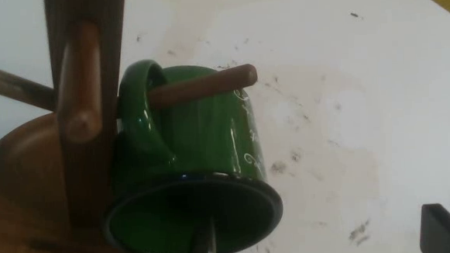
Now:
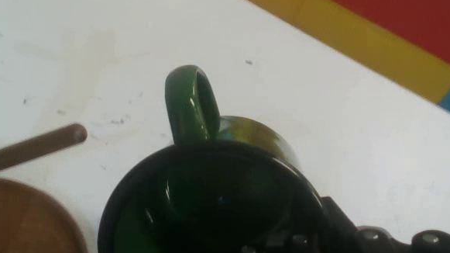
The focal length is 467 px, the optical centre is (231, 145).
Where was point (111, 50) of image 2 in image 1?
out of view
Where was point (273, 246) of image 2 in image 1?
moved
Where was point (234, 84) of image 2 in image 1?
[338, 37]
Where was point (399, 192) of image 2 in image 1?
out of view
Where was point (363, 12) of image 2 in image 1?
out of view
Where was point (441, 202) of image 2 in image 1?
out of view
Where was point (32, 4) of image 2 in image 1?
out of view
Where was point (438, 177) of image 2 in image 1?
out of view
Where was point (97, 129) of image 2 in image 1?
hidden
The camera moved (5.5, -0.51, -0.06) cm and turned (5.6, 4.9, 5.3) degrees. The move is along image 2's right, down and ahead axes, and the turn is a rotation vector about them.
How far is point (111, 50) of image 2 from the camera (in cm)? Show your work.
Same point in image 1: out of view, so can't triangulate
Estimated depth ≈ 46.6 cm
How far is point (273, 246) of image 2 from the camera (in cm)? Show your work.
Same point in image 1: it moved, so can't triangulate
Estimated depth ≈ 13.9 cm
